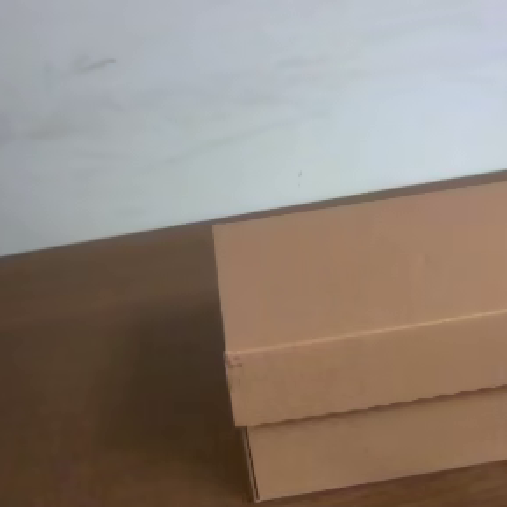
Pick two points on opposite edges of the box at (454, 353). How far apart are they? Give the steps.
Actual span: about 15.8 cm
Edge pixels: (430, 193), (472, 464)
Span in pixels = sqrt((472 - 430)^2 + (464 - 193)^2) = 274 px
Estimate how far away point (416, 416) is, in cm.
27.1
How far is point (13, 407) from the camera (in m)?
0.388
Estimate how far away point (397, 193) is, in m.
0.614
